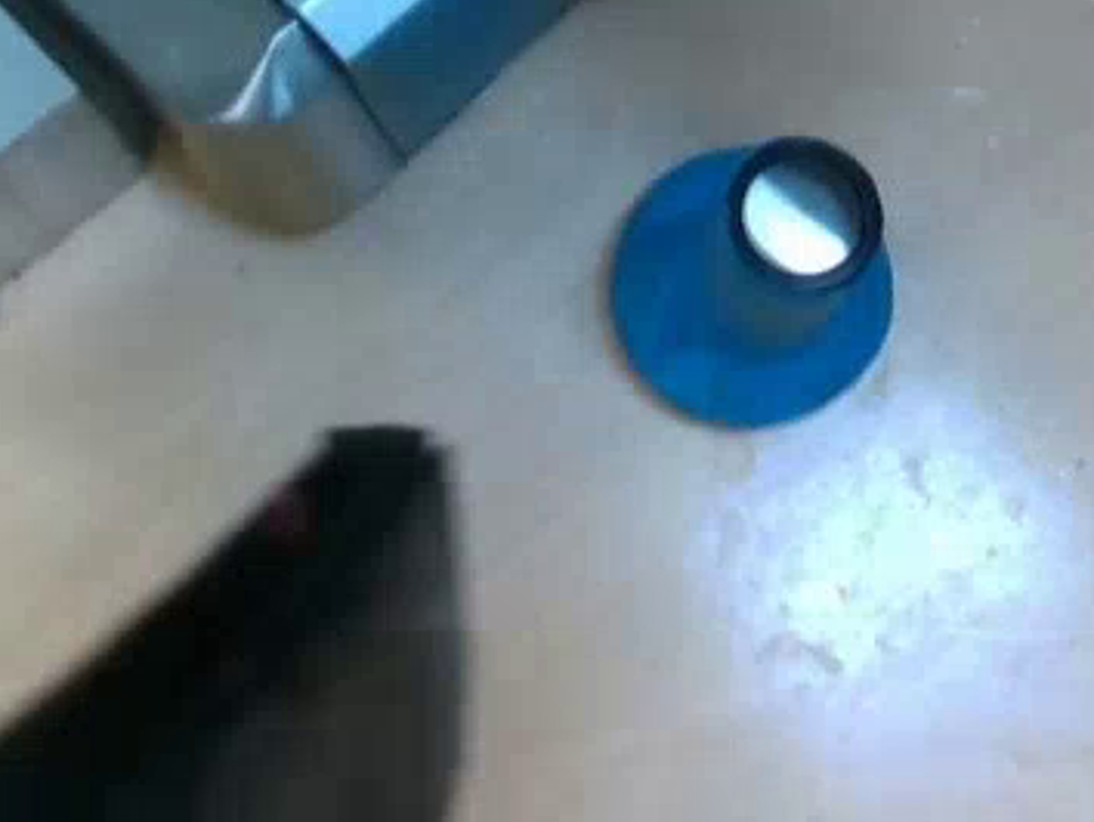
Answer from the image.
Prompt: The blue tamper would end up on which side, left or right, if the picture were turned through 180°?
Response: Left

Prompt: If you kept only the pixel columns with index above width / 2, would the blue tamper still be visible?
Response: Yes

